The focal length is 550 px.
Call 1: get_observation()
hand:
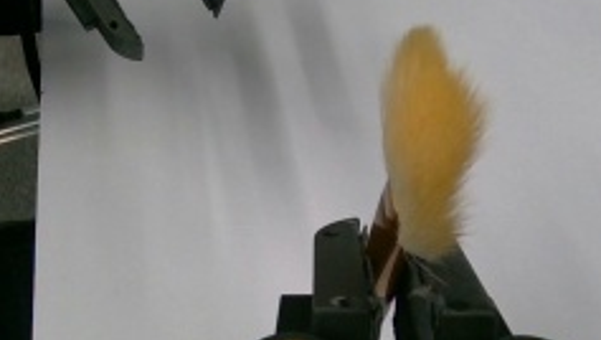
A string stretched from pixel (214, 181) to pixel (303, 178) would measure 5.0 cm.
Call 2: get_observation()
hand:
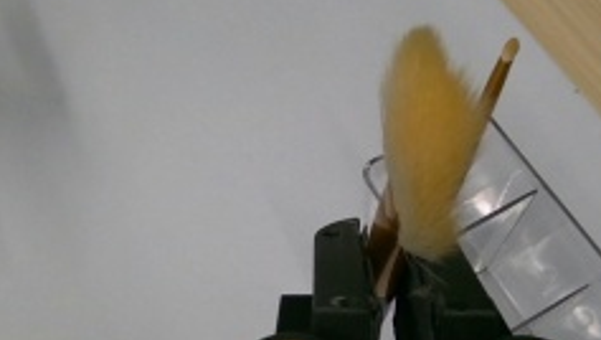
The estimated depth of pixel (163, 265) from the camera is 32.5 cm.
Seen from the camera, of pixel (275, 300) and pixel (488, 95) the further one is pixel (275, 300).
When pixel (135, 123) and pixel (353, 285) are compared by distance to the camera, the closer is pixel (353, 285).
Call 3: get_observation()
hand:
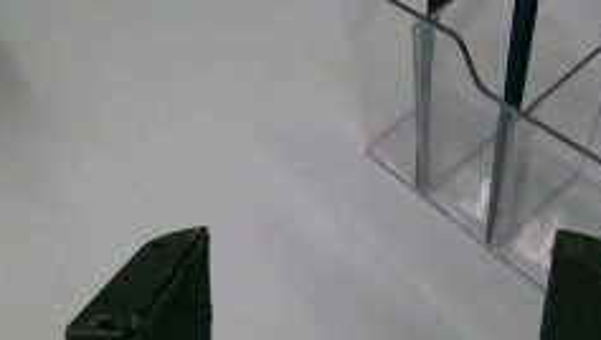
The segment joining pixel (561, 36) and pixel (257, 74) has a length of 17.1 cm.
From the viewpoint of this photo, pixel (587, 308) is 8.1 cm away.
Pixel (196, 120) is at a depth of 31.8 cm.
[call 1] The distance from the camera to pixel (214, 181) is 31.0 cm.
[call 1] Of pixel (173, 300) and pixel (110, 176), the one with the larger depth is pixel (110, 176).
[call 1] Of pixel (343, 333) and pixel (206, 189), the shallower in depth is pixel (343, 333).
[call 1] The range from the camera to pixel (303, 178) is 29.9 cm.
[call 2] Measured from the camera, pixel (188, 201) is 34.4 cm away.
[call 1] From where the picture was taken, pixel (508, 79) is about 31.4 cm away.
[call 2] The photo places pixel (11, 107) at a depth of 39.4 cm.
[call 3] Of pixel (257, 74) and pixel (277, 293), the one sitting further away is pixel (257, 74).
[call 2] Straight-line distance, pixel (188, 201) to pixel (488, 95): 19.4 cm.
